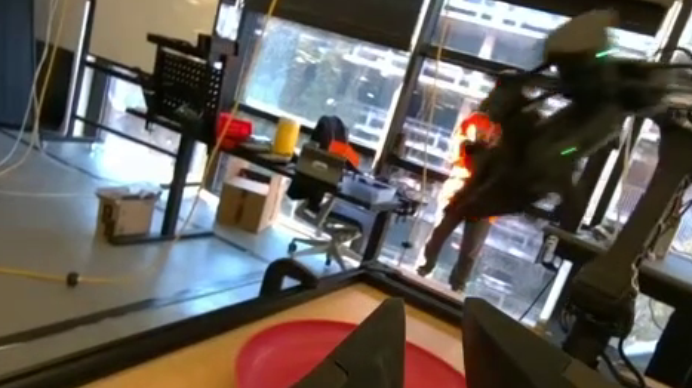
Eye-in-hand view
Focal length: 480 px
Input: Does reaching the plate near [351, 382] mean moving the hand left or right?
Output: Left
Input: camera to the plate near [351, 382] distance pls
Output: Approx. 67 mm
